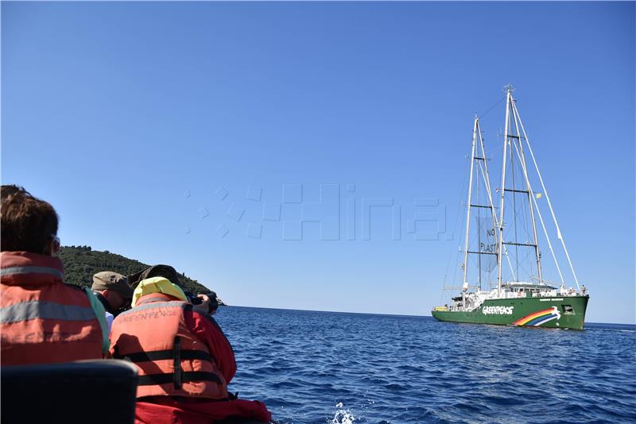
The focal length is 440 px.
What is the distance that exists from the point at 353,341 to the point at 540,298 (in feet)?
96.2

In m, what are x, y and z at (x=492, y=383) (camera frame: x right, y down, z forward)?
(5.16, 5.06, 13.15)

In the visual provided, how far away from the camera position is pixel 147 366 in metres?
3.40

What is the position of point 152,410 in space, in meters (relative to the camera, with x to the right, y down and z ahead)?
(-1.25, 1.51, 3.37)

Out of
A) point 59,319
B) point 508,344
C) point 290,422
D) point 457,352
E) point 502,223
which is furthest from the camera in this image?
point 502,223

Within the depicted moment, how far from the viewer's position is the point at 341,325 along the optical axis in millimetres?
64875

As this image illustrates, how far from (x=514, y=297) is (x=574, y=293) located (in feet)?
21.1

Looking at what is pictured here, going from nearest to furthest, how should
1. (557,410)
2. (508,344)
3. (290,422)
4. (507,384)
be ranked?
1. (290,422)
2. (557,410)
3. (507,384)
4. (508,344)

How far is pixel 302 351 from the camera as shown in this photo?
20969 mm

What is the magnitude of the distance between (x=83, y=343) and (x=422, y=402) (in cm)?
946

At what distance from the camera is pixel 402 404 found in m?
10.1

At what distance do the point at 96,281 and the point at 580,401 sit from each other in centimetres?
1160

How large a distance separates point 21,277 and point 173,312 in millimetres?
1264

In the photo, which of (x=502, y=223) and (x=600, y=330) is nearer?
(x=502, y=223)

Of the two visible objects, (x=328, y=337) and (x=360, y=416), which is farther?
(x=328, y=337)

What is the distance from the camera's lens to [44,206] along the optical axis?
2.54 m

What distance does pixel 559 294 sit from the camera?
48.5 meters

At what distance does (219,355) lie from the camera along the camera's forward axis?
3654 millimetres

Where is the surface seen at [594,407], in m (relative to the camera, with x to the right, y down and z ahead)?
(6.56, 4.65, 10.56)

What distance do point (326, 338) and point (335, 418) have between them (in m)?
23.0

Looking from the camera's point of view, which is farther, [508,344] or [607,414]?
[508,344]

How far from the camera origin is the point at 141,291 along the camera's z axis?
3.79 metres

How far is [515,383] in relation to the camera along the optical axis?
44.1 feet
